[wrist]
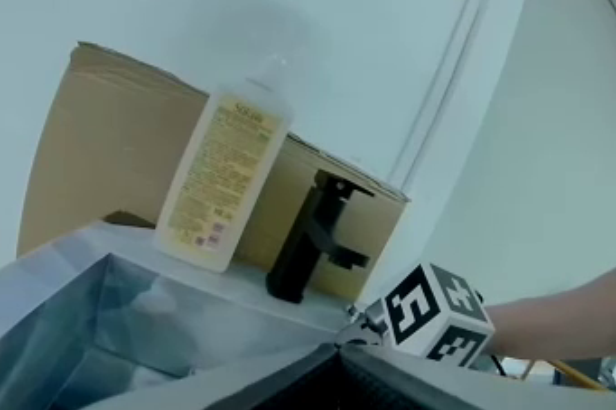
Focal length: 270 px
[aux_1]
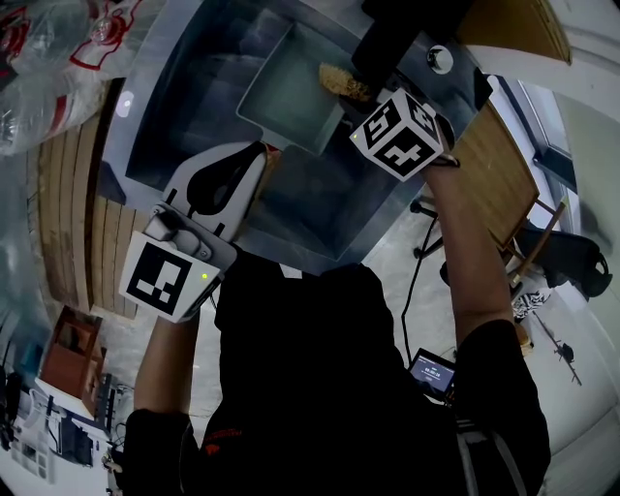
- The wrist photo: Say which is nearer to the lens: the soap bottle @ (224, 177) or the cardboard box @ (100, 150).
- The soap bottle
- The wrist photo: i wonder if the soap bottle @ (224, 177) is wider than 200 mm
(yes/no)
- No
